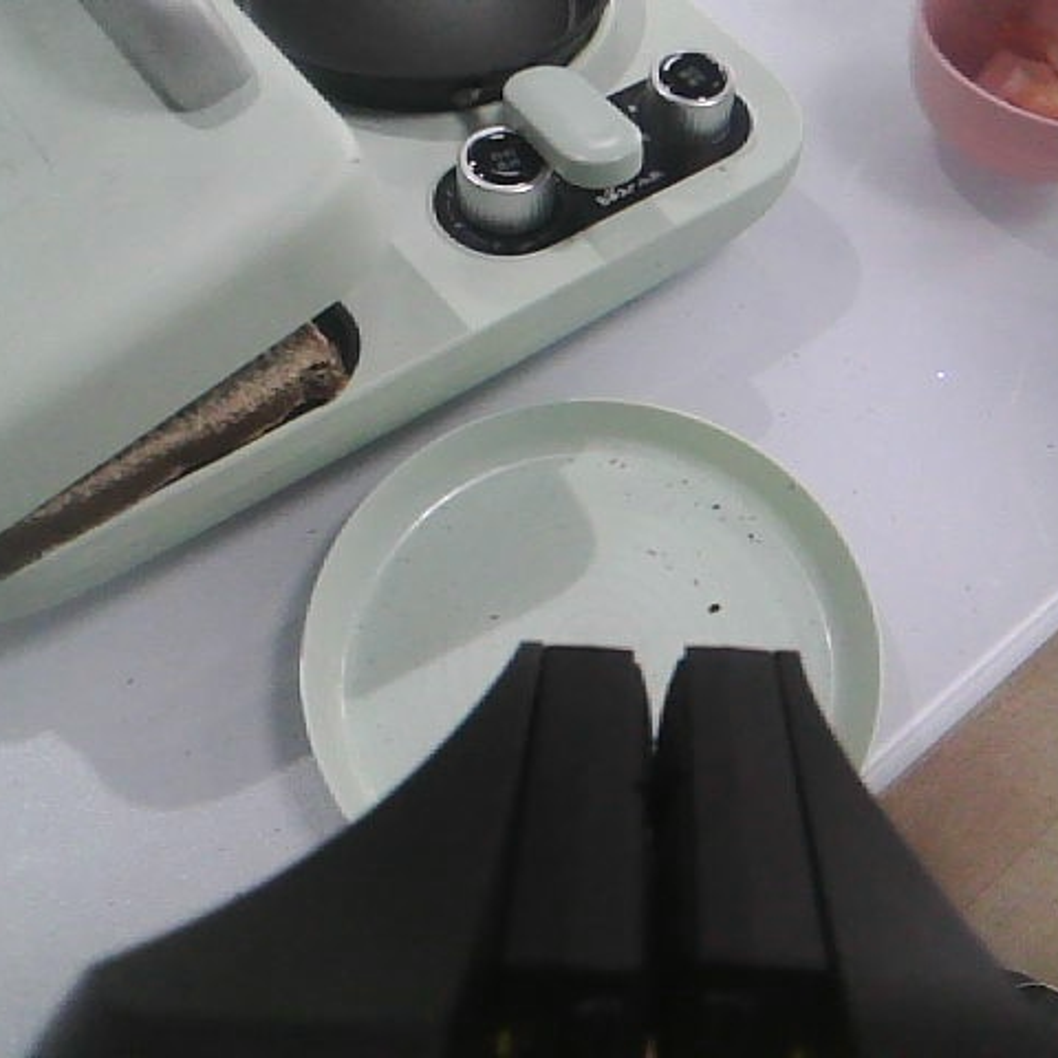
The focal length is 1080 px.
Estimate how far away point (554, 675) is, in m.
0.11
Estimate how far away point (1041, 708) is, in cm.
124.9
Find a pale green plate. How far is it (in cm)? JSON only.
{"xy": [598, 523], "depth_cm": 38.7}
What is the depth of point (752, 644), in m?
0.37
